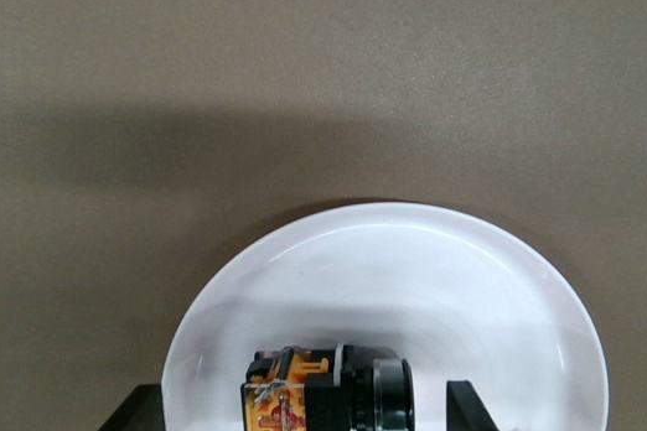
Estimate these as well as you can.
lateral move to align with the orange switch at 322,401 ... Right: 6 millimetres
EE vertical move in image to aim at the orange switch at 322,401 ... Down
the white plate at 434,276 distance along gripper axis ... 38 millimetres
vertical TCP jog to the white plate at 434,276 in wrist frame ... Up: 30 millimetres
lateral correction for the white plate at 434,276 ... Right
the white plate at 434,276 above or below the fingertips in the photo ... Above
